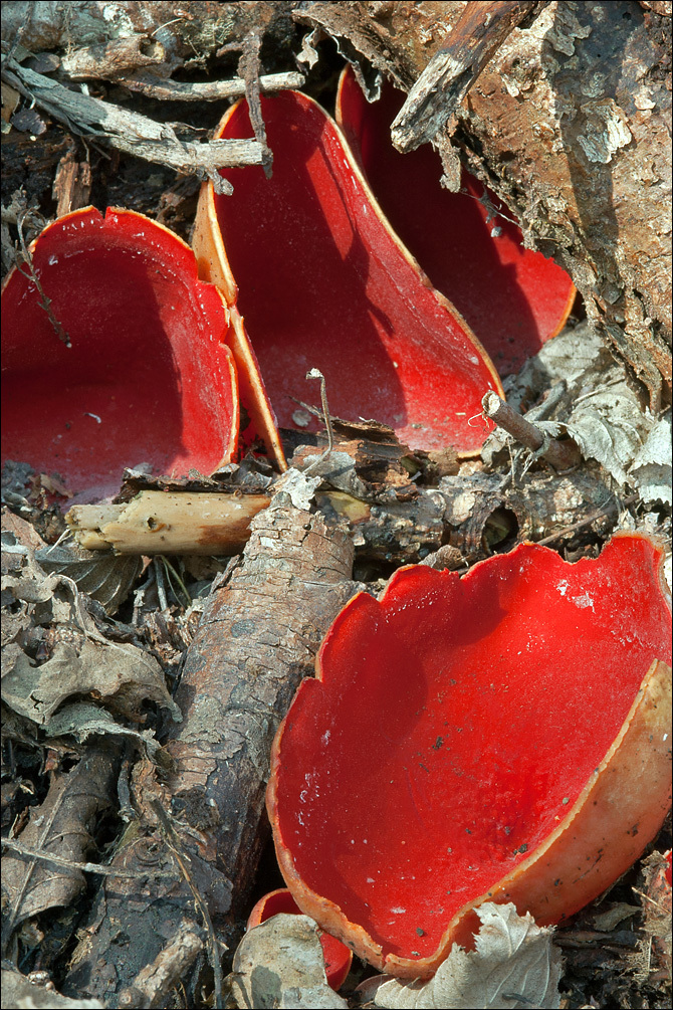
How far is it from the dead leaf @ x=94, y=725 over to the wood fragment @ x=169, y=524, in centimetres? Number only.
3.0
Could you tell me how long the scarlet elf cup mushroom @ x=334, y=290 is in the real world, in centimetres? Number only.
5.7
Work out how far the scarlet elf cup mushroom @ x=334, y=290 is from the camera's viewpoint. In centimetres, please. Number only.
17.4
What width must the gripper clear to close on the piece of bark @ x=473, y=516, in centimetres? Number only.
1.0
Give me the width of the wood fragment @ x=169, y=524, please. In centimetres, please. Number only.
0.7
